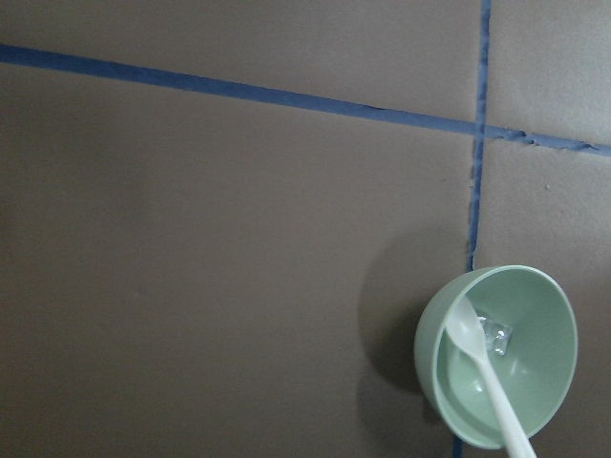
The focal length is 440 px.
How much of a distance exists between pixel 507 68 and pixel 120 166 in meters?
0.313

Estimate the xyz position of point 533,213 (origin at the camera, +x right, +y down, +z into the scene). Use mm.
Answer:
(199, -16, 389)

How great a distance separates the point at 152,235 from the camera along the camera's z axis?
27.7cm

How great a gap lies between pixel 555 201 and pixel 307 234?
0.784 ft

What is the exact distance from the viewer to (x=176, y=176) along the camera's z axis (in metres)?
0.280

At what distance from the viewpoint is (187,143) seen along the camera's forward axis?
0.281 metres

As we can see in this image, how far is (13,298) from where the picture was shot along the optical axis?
0.828 feet

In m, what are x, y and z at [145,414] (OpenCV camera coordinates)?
(-0.102, 0.116, 0.282)

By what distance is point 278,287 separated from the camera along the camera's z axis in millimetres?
309

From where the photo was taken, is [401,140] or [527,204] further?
[527,204]

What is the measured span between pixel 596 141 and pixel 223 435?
0.410 m

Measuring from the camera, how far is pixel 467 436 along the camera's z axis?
0.305 m

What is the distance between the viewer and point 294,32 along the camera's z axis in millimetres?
302

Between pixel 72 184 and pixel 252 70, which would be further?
pixel 252 70

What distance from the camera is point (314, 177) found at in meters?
0.314

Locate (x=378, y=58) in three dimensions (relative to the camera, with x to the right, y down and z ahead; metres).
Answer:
(0.053, -0.127, 0.326)

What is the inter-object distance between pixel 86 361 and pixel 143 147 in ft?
0.440

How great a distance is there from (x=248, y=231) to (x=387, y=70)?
0.518 feet

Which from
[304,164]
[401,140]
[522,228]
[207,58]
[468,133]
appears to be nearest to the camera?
[207,58]

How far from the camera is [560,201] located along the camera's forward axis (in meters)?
0.401

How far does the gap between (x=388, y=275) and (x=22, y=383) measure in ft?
0.812

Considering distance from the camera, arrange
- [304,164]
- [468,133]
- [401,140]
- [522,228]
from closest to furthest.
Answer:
1. [304,164]
2. [401,140]
3. [468,133]
4. [522,228]

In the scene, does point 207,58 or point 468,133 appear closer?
point 207,58
